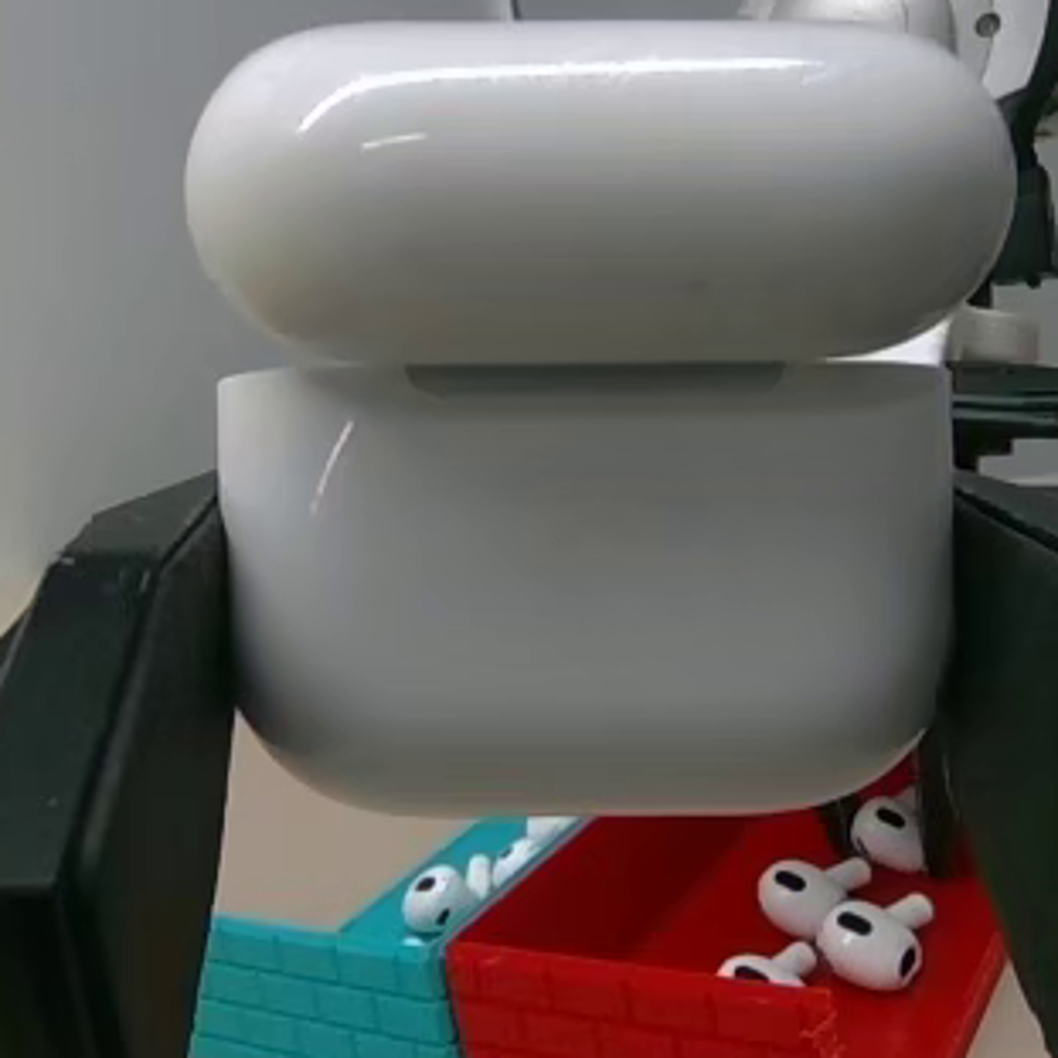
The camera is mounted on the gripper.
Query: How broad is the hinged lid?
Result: 2.0 centimeters
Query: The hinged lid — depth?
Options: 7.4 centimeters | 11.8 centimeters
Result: 7.4 centimeters
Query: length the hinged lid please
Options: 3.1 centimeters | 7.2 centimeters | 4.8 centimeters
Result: 4.8 centimeters
